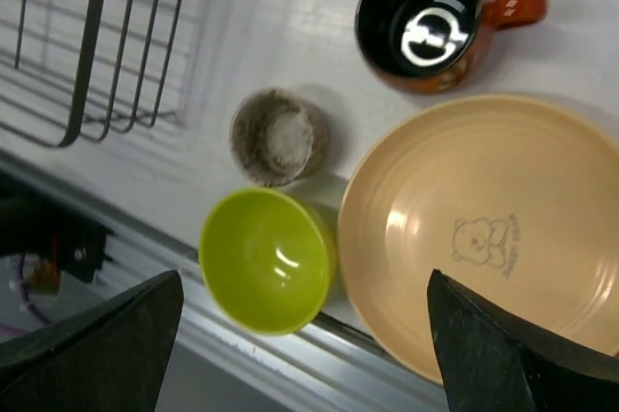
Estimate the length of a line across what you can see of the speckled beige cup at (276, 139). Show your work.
Actual size ≈ 7.6 cm
Edge pixels: (234, 117), (321, 163)
Size in the image = √((321 − 234)² + (163 − 117)²) = 98 px
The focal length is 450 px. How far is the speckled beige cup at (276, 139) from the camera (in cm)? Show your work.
Depth = focal length × actual size ÷ size in the image = 450 × 7.6 ÷ 98 = 34.9 cm
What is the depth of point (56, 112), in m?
0.480
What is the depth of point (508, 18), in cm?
24.3
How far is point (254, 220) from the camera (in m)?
0.363
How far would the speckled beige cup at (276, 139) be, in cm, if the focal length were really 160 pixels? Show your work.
Depth = focal length × actual size ÷ size in the image = 160 × 7.6 ÷ 98 = 12.4 cm
